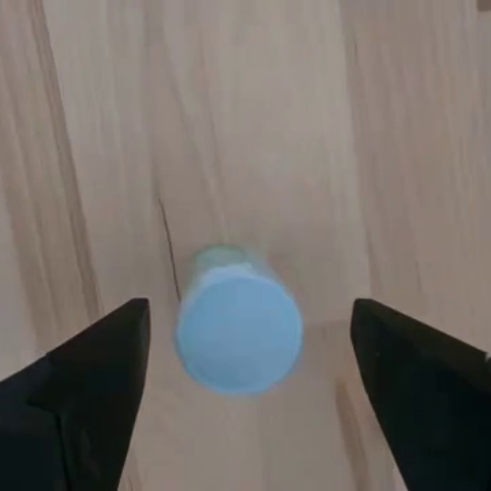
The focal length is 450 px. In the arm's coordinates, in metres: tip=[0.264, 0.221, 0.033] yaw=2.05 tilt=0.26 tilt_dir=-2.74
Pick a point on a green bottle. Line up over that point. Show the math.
Green bottle: pixel (237, 321)
Going straight down, the gripper lands at: (260, 320)
Error right in the picture: about -0.007 m
Error up in the picture: about 0.005 m
Picture right, in the arm's axes = (cos(yaw), sin(yaw)) = (cos(2.05), sin(2.05)) = (-0.461, 0.887)
Picture up, in the arm's axes = (-sin(yaw), cos(yaw)) = (-0.887, -0.461)
Move = error right * picture right + error up * picture up = -0.007 * (-0.461, 0.887) + 0.005 * (-0.887, -0.461) = (-0.001, -0.009) m
New position = tip + move = (0.264, 0.221) + (-0.001, -0.009) = (0.263, 0.212) m
Distance to move = sqrt((-0.001)^2 + (-0.009)^2) = 0.009 m
Lined up already (within 0.02 m)? 0.009 < 0.02, so yes
